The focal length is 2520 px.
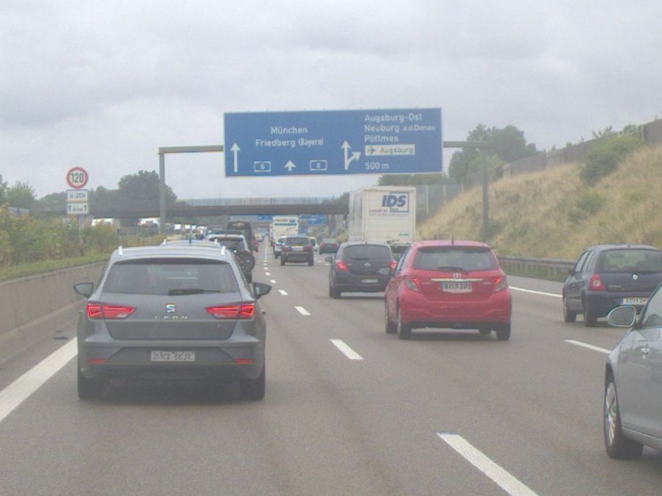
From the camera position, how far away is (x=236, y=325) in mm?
21198

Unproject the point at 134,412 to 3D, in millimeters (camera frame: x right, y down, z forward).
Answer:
(-1678, 1396, 21480)

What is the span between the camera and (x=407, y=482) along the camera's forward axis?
15710 mm

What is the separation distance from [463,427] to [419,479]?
4.20 m

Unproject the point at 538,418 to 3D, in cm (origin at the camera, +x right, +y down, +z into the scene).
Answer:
(173, 142, 2118)

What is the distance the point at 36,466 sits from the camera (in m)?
16.5

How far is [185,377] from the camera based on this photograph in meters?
21.1

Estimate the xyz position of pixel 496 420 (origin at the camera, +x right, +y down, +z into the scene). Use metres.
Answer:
(1.37, 1.42, 20.93)

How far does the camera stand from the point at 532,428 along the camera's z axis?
790 inches

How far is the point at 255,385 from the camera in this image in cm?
2108

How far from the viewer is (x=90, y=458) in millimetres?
17128

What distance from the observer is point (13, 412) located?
21290 millimetres

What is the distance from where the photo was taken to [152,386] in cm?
2112
